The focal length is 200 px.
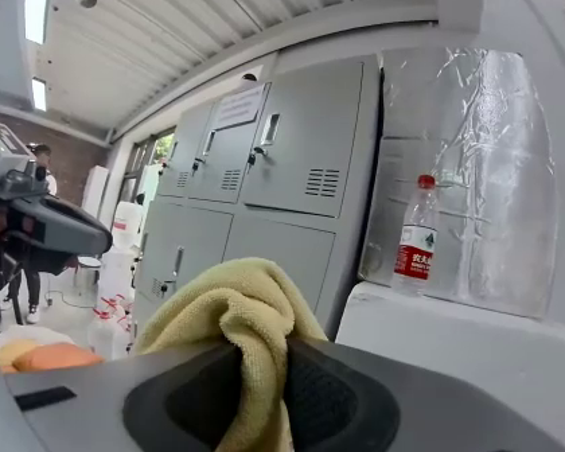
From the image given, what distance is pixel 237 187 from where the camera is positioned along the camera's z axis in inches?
22.62

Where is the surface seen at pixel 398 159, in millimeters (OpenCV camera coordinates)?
(272, -156, 436)

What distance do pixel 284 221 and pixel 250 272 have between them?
36.7cm

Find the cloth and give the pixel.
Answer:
(230, 295)

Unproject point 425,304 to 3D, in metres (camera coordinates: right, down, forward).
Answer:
(0.225, 0.120, 0.272)

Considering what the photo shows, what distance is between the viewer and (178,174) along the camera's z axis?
2.561 feet

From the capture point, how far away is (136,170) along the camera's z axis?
3.214 meters

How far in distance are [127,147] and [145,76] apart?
80.94 inches

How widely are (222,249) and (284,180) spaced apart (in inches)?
10.21

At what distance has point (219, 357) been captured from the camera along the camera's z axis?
0.074 metres

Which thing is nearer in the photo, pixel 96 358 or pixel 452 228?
pixel 452 228

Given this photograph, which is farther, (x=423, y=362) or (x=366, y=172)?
(x=366, y=172)

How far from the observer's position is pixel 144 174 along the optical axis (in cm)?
295.2

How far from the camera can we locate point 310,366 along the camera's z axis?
76 millimetres

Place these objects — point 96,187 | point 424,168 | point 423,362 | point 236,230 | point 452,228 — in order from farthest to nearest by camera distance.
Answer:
1. point 96,187
2. point 236,230
3. point 424,168
4. point 452,228
5. point 423,362

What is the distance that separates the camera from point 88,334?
1.009m

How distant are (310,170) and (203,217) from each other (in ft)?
1.226

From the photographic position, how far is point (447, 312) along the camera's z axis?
239 millimetres
